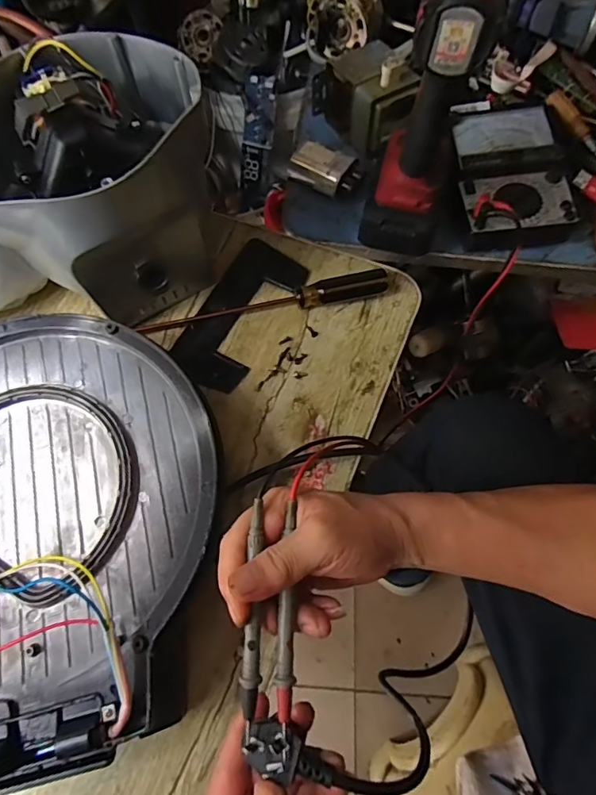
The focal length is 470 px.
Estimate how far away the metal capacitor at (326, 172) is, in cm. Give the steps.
Endpoints: (288, 164), (352, 187)
Real size ≈ 7.8 cm
Size in pixels = √((352 - 288)² + (187 - 164)²) = 68 px
Depth = focal length × real size / size in pixels = 470 × 7.8 / 68 = 53.9 cm
